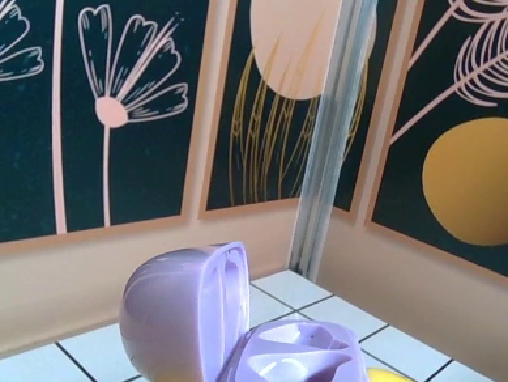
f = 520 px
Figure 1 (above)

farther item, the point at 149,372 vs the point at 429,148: the point at 429,148
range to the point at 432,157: 745 mm
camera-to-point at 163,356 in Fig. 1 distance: 69 mm
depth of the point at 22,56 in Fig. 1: 494 mm
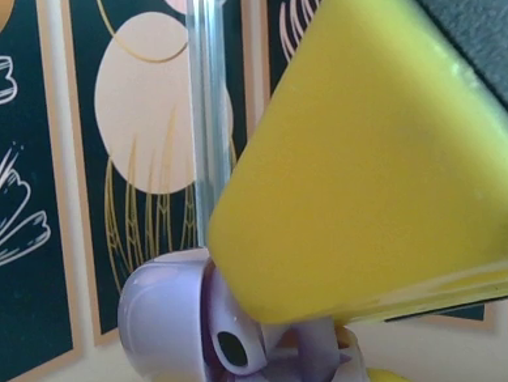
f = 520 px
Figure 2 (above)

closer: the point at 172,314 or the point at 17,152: the point at 172,314
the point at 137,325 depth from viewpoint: 71 mm
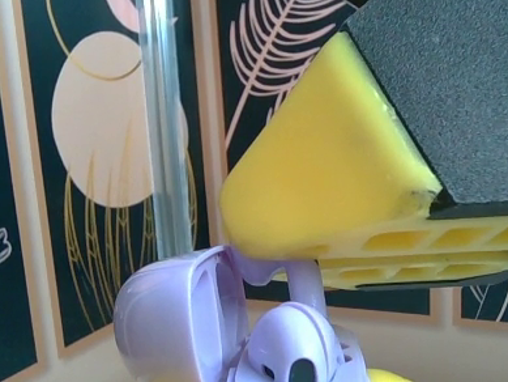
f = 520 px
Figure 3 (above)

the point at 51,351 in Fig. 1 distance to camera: 554 mm
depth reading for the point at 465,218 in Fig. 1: 717 mm
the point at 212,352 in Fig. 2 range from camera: 70 mm
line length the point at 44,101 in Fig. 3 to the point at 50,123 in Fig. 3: 27 mm
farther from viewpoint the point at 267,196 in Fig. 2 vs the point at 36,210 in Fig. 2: the point at 36,210 in Fig. 2
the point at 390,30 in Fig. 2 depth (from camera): 48 mm
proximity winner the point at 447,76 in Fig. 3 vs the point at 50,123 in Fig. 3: the point at 447,76 in Fig. 3
